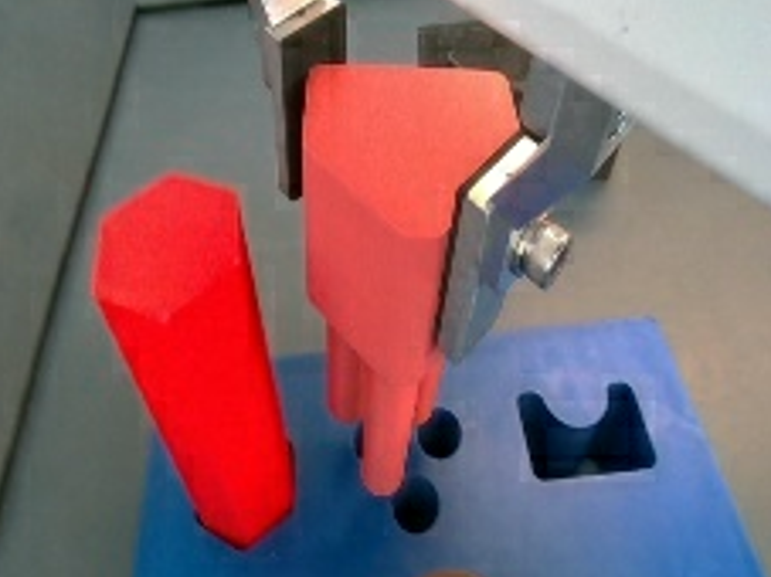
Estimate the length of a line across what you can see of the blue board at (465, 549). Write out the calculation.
Actual size ≈ 22.9 cm
Endpoints: (140, 549), (752, 549)
Size in pixels = 752 - 140 = 612 px
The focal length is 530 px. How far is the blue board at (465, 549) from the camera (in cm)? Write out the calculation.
Depth = focal length * actual size / size in pixels = 530 * 22.9 / 612 = 19.8 cm
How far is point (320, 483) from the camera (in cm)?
21.6
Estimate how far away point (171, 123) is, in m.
0.421
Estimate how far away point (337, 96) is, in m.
0.138
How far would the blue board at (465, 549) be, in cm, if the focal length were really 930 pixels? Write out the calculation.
Depth = focal length * actual size / size in pixels = 930 * 22.9 / 612 = 34.8 cm
